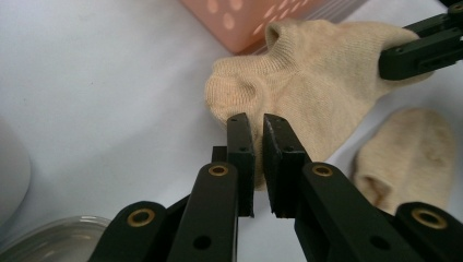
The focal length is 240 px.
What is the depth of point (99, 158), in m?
0.117
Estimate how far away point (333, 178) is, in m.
0.068
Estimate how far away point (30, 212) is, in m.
0.100
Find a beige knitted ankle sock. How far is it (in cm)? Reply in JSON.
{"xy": [312, 83], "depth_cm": 11.8}
